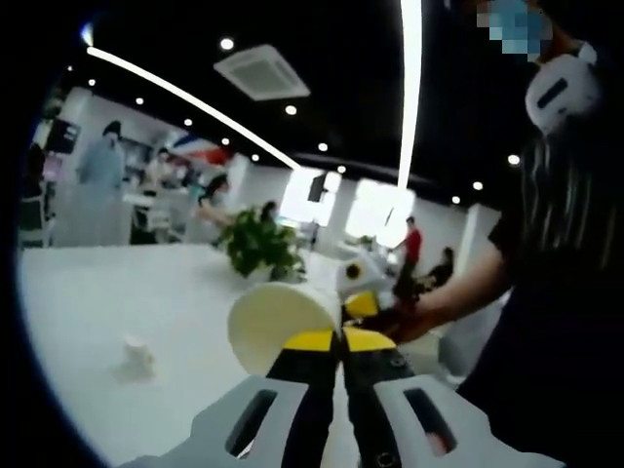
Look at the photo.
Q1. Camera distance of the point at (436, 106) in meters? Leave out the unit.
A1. 2.08

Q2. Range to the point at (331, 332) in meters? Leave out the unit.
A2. 0.10

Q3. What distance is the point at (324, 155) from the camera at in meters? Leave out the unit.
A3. 4.99

